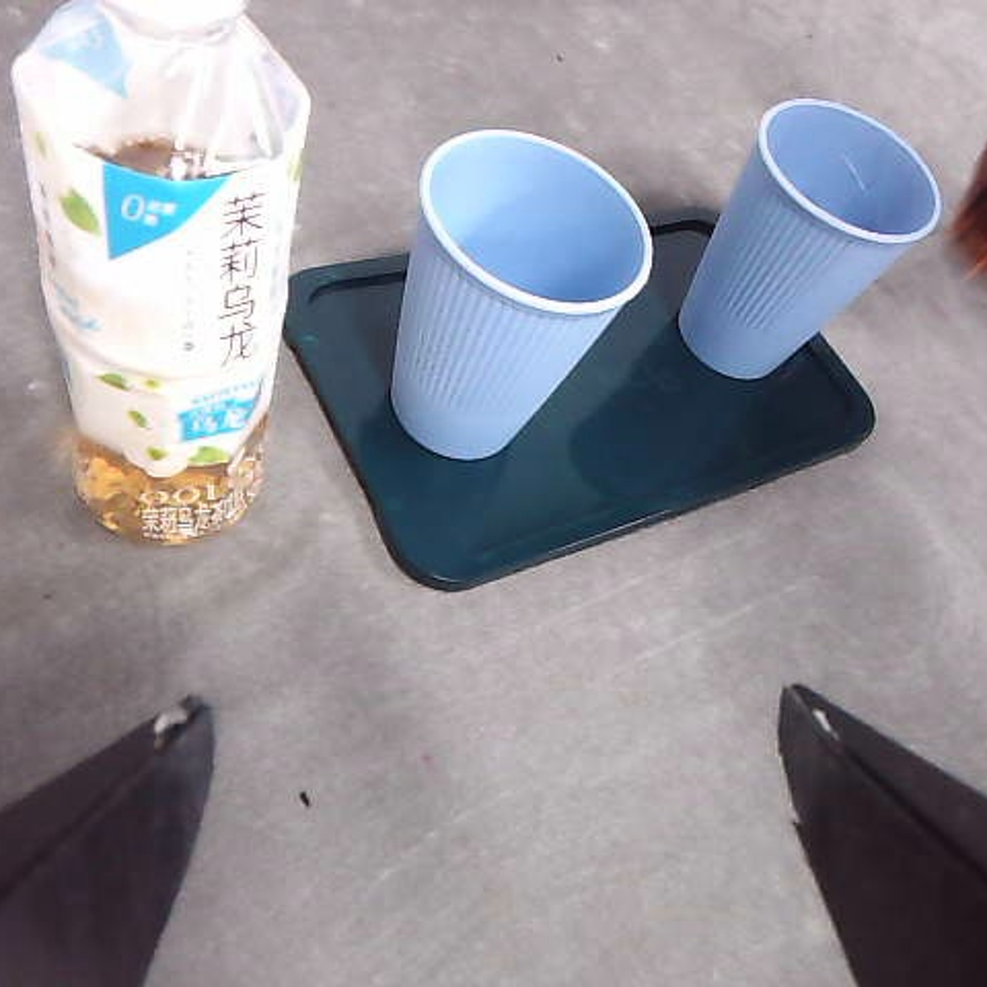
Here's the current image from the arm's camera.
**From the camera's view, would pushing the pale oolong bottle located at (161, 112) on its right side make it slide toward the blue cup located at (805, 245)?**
No

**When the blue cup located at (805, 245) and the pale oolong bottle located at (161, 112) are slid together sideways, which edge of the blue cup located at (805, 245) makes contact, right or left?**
Left

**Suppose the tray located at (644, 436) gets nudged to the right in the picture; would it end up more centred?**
No

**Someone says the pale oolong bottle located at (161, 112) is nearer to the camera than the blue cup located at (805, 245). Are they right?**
Yes

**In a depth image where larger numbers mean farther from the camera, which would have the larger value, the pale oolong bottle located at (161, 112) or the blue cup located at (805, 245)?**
The blue cup

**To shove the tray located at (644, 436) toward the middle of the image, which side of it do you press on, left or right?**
Right

